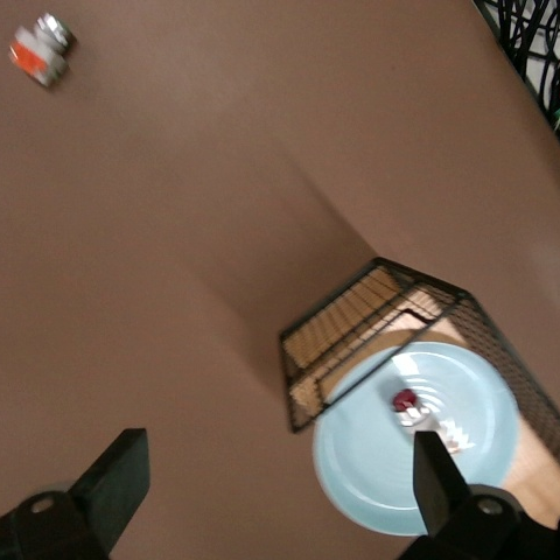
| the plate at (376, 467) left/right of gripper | Right. |
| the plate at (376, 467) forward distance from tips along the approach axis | 9.5in. |
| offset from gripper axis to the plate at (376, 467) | 2.8in to the right, then 5.0in down. |
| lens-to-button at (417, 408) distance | 16.1in. |
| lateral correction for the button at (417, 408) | 4.2in to the right. |
